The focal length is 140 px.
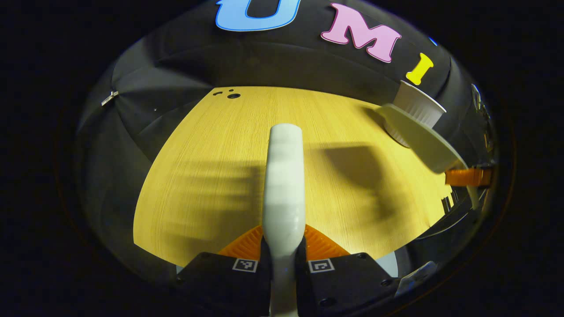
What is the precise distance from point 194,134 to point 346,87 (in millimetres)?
680

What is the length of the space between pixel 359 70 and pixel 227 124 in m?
0.61

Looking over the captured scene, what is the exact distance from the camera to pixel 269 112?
1.411ft

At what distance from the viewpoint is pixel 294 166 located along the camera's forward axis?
0.416 feet

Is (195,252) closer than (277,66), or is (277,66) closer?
(195,252)

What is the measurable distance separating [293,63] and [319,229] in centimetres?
64.4

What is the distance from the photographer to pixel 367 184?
28.2 cm

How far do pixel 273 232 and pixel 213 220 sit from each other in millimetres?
162

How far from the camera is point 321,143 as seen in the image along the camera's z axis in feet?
1.17

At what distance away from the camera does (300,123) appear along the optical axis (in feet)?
1.33

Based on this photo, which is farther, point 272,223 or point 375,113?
point 375,113

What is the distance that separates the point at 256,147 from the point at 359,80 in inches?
23.84

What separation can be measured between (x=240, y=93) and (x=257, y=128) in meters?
0.29

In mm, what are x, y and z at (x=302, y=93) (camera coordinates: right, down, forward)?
(96, -352, 568)

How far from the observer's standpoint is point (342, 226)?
0.710 feet

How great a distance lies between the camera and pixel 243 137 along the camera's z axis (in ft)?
1.13

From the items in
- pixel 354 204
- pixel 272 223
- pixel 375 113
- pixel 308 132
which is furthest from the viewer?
pixel 375 113

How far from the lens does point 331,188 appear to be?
27.1 centimetres

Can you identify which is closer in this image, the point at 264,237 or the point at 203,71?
the point at 264,237

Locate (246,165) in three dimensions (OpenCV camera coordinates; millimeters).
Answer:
(-74, 10, 288)

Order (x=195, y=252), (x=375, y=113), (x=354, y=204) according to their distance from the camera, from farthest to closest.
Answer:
(x=375, y=113) → (x=354, y=204) → (x=195, y=252)

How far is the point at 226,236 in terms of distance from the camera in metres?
0.19

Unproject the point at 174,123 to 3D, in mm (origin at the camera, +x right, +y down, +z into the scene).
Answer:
(-522, -206, 518)
